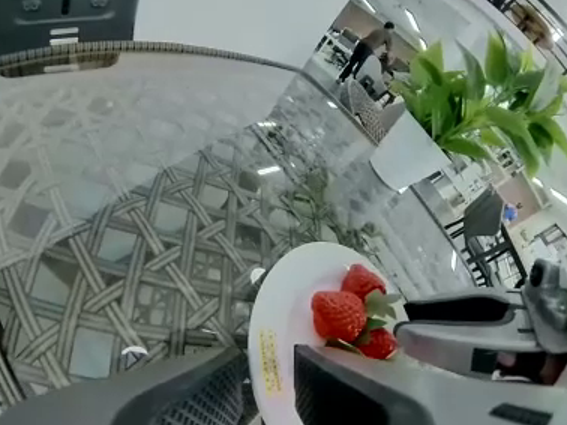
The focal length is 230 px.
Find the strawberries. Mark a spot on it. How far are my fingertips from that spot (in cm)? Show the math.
Where the fingertips would meet: at (283, 341), depth: about 11.0 cm
Strawberries: at (350, 310), depth: about 12.0 cm
Forward = object depth - fingertip depth = 12.0 - 11.0 = 1.0 cm
Right of the fingertips: about 3.8 cm
Down from the fingertips: about -1.3 cm
Total distance = sqrt(forward^2 + right^2 + down^2) = sqrt(1.0^2 + 3.8^2 + (-1.3)^2) = 4.1 cm
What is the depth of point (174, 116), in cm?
18.5
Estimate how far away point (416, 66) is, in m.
0.23
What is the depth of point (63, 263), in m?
0.10
